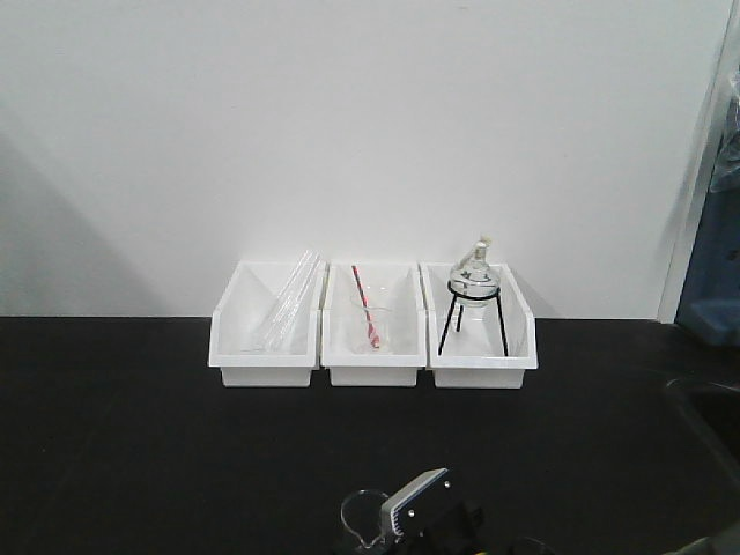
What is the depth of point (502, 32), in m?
0.860
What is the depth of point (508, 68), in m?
0.880
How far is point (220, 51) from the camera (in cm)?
87.2
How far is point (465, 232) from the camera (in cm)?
98.5
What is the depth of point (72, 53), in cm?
87.3
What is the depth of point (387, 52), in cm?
87.0
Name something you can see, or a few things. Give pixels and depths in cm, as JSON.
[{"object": "small beaker in bin", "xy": [361, 341], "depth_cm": 97.1}, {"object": "round glass flask", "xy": [474, 282], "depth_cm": 91.5}, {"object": "clear glass tubes", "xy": [290, 304], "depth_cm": 99.5}, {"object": "blue cabinet at right", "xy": [709, 304], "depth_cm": 99.5}, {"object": "red striped stirring rod", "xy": [375, 339], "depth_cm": 96.3}]
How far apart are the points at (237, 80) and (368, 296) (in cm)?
41.7
